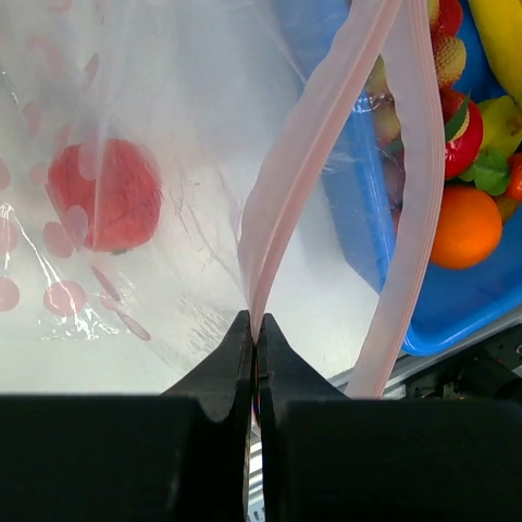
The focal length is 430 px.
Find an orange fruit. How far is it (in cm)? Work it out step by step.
Position in the image: (469, 228)
Endpoints: (461, 269), (477, 190)
Size in pixels = √((477 − 461)² + (269 − 190)²) = 81 px
Physical size ≈ 6.9 cm
Depth = focal length × physical size ÷ size in pixels = 430 × 6.9 ÷ 81 = 36.6 cm
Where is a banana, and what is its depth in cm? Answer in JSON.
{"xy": [499, 19], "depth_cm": 35.9}
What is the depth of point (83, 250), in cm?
32.4
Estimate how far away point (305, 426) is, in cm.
3.4
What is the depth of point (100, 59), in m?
0.290
